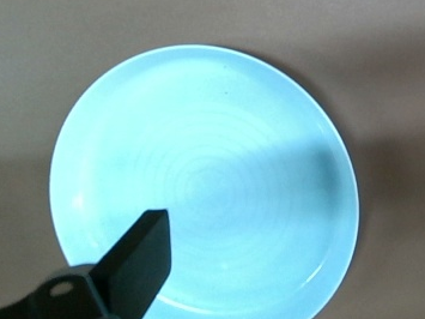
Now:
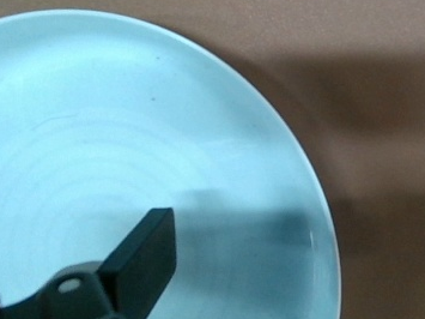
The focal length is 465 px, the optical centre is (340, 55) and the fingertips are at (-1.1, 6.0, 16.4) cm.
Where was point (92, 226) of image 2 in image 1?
[201, 176]
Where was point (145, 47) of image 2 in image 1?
[215, 61]
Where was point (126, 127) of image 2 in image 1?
[212, 113]
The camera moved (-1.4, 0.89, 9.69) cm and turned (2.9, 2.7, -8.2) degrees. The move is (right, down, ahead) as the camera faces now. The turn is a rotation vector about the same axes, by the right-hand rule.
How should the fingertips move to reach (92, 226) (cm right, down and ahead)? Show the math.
In image 1: (201, 176)
Lens distortion: small
With the camera's turn undone = (201, 176) rotated by (-2.9, -2.7, 8.2) degrees = (157, 180)
Disparity in x = 157 − 92 = 65 px
Pixels from centre = 157 − 340 = -183 px
Depth = (focal length × move right − pixels from centre × move ahead) / disparity = (465 × (-1.4) − (-183) × 9.69) / 65 = (-651 − (-1773.27)) / 65 = 1122.27 / 65 = 17.3 cm
Right of the camera = (x − centre x) × depth / focal length = (92 − 340) × 17.3 / 465 = -9.2 cm
Down from the camera = (y − centre y) × depth / focal length = (226 − 55) × 17.3 / 465 = 6.4 cm
Offset = (right, down, depth) − fingertips = (-9.2, 6.4, 17.3) − (-1.1, 6.0, 16.4) = (-8.1, 0.4, 0.9) cm
Between the fingers? no
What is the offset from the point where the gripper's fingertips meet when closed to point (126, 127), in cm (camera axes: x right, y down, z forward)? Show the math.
In image 1: (212, 113)
Lens distortion: small
With the camera's turn undone = (212, 113) rotated by (-2.9, -2.7, 8.2) degrees = (178, 117)
Disparity in x = 178 − 126 = 52 px
Pixels from centre = 178 − 340 = -162 px
Depth = (focal length × move right − pixels from centre × move ahead) / disparity = (465 × (-1.4) − (-162) × 9.69) / 52 = (-651 − (-1569.78)) / 52 = 918.78 / 52 = 17.7 cm
Right of the camera = (x − centre x) × depth / focal length = (126 − 340) × 17.7 / 465 = -8.1 cm
Down from the camera = (y − centre y) × depth / focal length = (127 − 55) × 17.7 / 465 = 2.7 cm
Offset = (right, down, depth) − fingertips = (-8.1, 2.7, 17.7) − (-1.1, 6.0, 16.4) = (-7.0, -3.3, 1.3) cm
Between the fingers? no
